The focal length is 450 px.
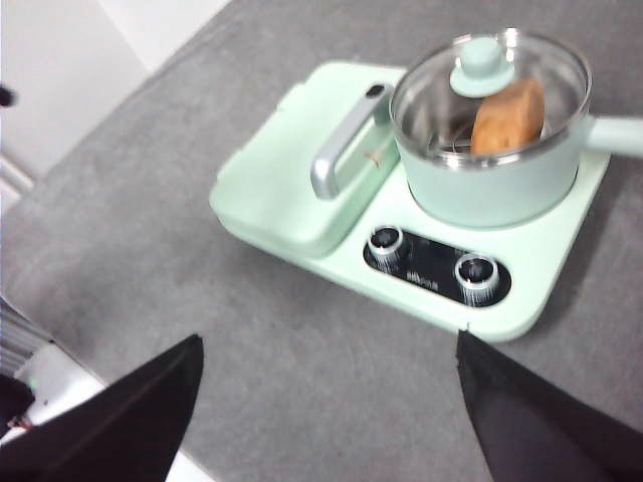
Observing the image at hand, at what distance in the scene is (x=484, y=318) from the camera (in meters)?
0.358

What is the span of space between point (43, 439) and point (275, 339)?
401 mm

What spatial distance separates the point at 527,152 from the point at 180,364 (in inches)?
11.94

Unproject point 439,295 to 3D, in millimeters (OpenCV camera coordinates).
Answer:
(92, 47, 380)

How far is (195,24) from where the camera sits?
1.189m

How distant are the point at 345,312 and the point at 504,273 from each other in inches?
6.45

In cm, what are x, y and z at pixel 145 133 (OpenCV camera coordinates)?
(-32.1, -18.6, 79.1)

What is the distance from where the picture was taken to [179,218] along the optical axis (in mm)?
632

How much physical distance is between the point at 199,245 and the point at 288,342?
0.667 feet

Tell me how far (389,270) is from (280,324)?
140 mm

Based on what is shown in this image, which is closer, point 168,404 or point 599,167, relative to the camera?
point 168,404

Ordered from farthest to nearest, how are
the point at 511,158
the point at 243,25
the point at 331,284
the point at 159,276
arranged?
the point at 243,25, the point at 159,276, the point at 331,284, the point at 511,158

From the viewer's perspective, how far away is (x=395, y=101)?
0.407 metres

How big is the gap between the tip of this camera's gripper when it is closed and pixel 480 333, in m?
0.265

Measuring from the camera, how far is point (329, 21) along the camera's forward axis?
2.688 ft

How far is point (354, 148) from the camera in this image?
446mm

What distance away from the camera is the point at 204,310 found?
0.522 meters

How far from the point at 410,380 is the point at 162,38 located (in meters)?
1.290

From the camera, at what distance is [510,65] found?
0.360m

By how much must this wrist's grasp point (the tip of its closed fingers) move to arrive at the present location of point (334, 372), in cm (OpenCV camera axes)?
(0.3, 9.6, 30.6)

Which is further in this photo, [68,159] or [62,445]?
[68,159]

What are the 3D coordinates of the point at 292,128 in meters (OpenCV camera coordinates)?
(-0.043, -0.129, 0.524)

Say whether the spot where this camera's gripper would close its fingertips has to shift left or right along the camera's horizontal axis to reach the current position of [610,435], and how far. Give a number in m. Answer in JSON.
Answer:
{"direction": "right", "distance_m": 0.045}

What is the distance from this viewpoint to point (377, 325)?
1.452 feet

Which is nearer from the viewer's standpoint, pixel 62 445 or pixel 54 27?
pixel 62 445

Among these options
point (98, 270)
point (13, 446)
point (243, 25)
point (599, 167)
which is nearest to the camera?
point (13, 446)

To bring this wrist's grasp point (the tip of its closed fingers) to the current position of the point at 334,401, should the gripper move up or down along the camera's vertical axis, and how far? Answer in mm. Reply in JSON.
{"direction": "down", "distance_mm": 118}
